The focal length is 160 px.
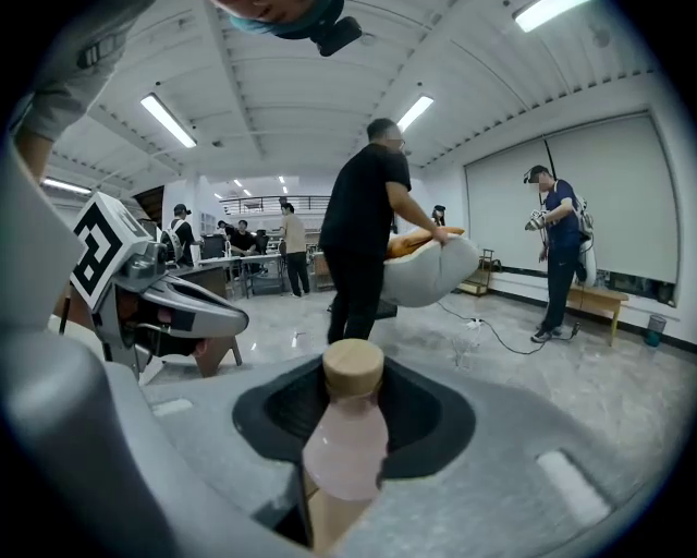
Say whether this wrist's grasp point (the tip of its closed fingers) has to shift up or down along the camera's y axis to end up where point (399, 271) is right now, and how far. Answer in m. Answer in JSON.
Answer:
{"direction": "up", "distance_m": 0.063}

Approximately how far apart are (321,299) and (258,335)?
4.319 feet

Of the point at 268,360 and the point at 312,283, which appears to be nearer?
the point at 268,360

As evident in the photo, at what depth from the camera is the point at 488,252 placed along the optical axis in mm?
2617

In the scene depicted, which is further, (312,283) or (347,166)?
(312,283)

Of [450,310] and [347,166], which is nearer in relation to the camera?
[347,166]

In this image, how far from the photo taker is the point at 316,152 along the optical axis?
2934mm

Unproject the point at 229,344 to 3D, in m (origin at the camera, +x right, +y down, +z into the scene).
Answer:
(-0.878, 0.496, 0.918)

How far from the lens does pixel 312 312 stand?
2.137 metres

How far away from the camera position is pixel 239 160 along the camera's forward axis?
8.347 feet

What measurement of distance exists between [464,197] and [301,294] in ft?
12.821

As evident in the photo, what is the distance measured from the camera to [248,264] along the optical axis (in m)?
3.002

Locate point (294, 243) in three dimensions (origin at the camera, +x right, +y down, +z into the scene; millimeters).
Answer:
(-1031, -516, 2654)

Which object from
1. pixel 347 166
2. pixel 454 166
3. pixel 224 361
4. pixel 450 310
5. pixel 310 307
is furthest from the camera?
pixel 454 166

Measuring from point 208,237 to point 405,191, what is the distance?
3925 millimetres

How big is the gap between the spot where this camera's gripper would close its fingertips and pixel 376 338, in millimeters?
1444

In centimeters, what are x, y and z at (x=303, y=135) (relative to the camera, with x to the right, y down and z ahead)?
(-93.7, -249.6, 235.3)

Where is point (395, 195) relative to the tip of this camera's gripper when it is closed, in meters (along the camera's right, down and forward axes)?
(0.195, -0.414, 0.592)

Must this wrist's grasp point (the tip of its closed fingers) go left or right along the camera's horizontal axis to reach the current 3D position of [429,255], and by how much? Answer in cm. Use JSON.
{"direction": "right", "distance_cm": 38.2}

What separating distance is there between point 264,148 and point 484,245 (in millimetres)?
4807

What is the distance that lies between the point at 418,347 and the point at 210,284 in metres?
1.554

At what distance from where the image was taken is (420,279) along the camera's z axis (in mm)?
799

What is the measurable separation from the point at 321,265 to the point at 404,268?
257.5cm

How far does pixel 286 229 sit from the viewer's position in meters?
2.605

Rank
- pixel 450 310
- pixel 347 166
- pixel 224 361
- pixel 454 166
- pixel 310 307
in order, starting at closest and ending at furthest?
pixel 347 166 < pixel 224 361 < pixel 450 310 < pixel 310 307 < pixel 454 166

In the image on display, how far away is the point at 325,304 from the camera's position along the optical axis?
244.0cm

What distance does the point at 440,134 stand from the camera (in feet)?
7.578
